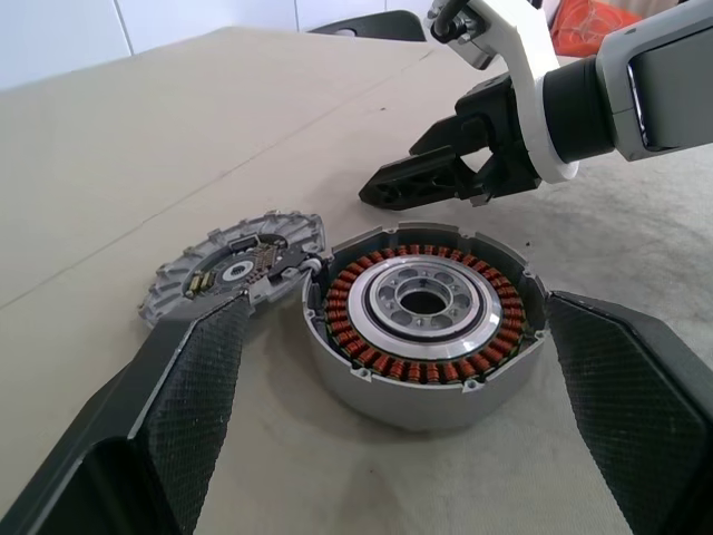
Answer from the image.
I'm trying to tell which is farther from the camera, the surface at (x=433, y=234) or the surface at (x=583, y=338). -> The surface at (x=433, y=234).
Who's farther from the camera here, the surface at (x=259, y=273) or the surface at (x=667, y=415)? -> Looks like the surface at (x=259, y=273).
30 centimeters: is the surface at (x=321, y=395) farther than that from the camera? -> No.
